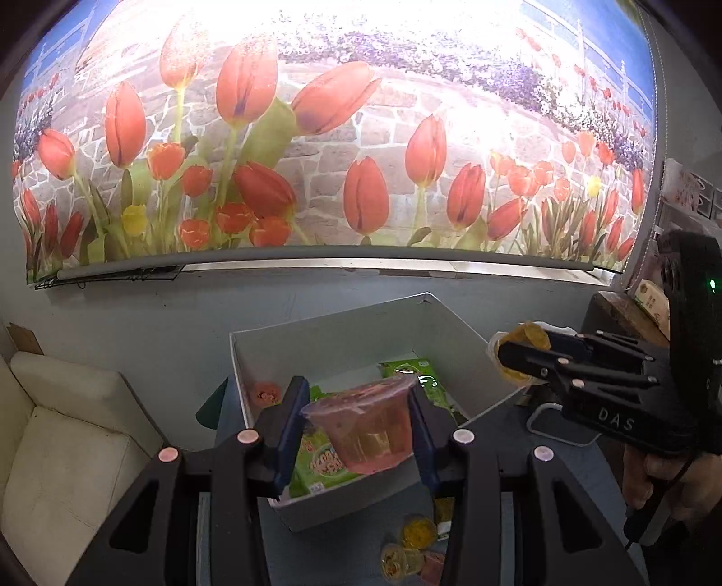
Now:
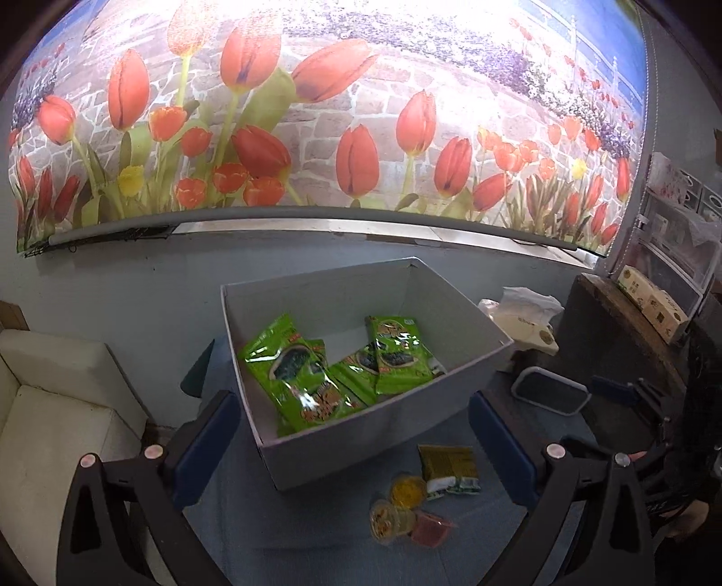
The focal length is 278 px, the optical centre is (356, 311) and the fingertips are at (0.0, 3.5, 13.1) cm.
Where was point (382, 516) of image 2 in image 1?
[392, 557]
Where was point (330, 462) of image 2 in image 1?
[343, 510]
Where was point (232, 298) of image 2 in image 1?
[241, 344]
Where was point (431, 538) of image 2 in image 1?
[438, 576]
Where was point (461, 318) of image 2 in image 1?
[476, 359]
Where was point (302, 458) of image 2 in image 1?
[314, 511]
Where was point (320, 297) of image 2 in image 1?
[331, 341]
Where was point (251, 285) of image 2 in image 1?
[261, 331]
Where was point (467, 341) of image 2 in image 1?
[486, 383]
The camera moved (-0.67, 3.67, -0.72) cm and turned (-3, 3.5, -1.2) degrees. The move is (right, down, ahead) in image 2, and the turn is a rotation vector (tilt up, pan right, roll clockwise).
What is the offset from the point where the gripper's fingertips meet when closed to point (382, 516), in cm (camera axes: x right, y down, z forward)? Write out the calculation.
Same point in image 1: (392, 557)
Lens distortion: too large to triangulate
Depth by eye ≈ 20.7 cm
Right of the camera ≈ 2.4 cm
Down from the camera ≈ 19.1 cm
From the fingertips = (right, down, depth) - fingertips = (2.4, 19.1, 20.7) - (0.0, 3.5, 13.1) = (2.4, 15.6, 7.6) cm
Would closing now pinch that exact spot? no
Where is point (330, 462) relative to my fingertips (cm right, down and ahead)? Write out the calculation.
Same point in image 1: (343, 510)
Lens distortion: too large to triangulate
Depth by eye ≈ 23.4 cm
Right of the camera ≈ -2.4 cm
Down from the camera ≈ 14.3 cm
From the fingertips = (right, down, depth) - fingertips = (-2.4, 14.3, 23.4) - (0.0, 3.5, 13.1) = (-2.4, 10.8, 10.3) cm
Would closing now pinch that exact spot? no
